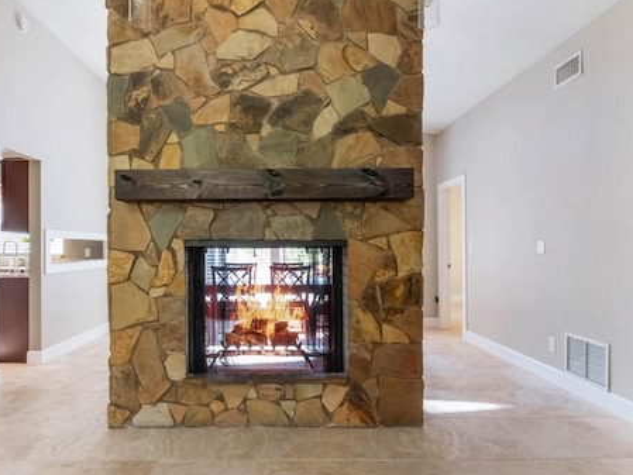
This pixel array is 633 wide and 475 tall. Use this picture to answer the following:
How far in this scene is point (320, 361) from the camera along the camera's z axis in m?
3.23

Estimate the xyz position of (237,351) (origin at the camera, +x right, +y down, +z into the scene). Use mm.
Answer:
(-518, 741, 3238)

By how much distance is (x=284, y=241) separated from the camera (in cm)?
307

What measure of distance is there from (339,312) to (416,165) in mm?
1017

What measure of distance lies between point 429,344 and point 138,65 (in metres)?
4.36

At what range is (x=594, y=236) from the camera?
12.4ft

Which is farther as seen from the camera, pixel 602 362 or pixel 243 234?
pixel 602 362

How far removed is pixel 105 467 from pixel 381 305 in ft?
5.77

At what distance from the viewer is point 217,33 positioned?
307 cm

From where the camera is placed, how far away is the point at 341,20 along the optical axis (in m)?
3.14

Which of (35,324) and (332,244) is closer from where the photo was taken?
(332,244)

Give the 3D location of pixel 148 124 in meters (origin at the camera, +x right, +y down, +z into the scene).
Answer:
(-1.02, -0.68, 2.99)

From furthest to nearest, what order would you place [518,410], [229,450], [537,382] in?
[537,382]
[518,410]
[229,450]

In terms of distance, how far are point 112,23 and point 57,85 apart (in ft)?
8.00

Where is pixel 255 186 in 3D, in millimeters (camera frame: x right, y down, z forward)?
(-360, -297, 2934)

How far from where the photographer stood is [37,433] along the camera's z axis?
9.29 feet

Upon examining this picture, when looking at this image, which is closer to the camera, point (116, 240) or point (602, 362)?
point (116, 240)

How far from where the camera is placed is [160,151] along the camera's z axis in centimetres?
300

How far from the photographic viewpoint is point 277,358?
129 inches

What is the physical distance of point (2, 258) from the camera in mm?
4793

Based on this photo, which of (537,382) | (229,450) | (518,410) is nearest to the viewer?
(229,450)

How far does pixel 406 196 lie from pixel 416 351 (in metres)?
0.94

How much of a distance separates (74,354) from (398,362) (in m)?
3.53
